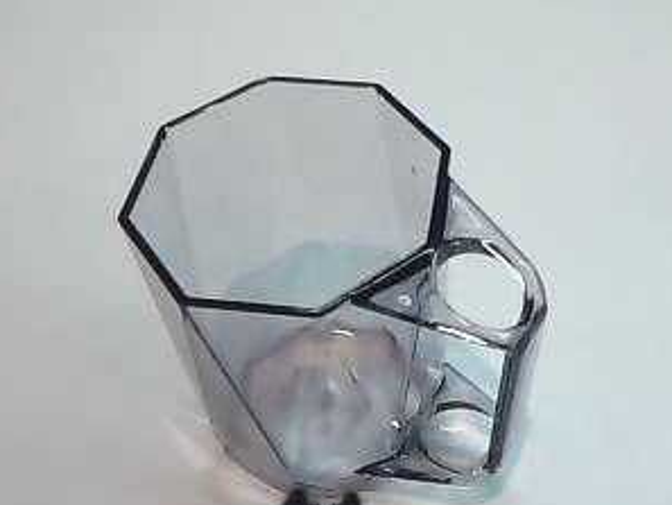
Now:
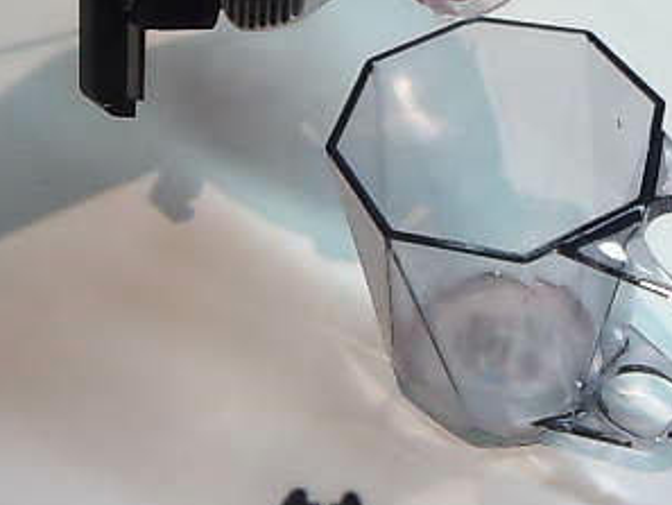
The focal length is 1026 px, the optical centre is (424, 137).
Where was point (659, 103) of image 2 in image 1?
[445, 149]
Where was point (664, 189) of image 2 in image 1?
[451, 232]
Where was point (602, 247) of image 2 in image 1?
[395, 295]
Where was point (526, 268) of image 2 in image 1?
[323, 321]
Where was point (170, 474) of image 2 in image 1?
out of view
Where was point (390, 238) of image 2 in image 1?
[186, 306]
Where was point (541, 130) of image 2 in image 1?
[343, 182]
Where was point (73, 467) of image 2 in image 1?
out of view
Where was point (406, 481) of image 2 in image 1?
out of view
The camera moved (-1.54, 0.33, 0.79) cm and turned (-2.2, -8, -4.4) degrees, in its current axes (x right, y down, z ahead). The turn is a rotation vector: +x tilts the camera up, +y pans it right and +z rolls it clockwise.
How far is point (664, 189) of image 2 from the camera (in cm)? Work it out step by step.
In image 1: (451, 232)
Lens distortion: small
Corrected for the turn = (451, 232) rotated by (2.2, 8, 4.4) degrees = (589, 201)
Shift in x = 589 - 664 = -75 px
Pixels from centre = 589 - 424 = 165 px
Depth = (focal length * move right - pixels from centre * move ahead) / shift = (1026 * (-1.54) - 165 * 0.79) / (-75) = (-1580.04 - 130.35) / (-75) = -1710.39 / (-75) = 22.8 cm
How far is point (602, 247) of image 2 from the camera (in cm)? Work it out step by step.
In image 1: (395, 295)
Lens distortion: small
Corrected for the turn = (395, 295) rotated by (2.2, 8, 4.4) degrees = (528, 258)
Shift in x = 528 - 602 = -74 px
Pixels from centre = 528 - 424 = 104 px
Depth = (focal length * move right - pixels from centre * move ahead) / shift = (1026 * (-1.54) - 104 * 0.79) / (-74) = (-1580.04 - 82.16) / (-74) = -1662.2 / (-74) = 22.5 cm
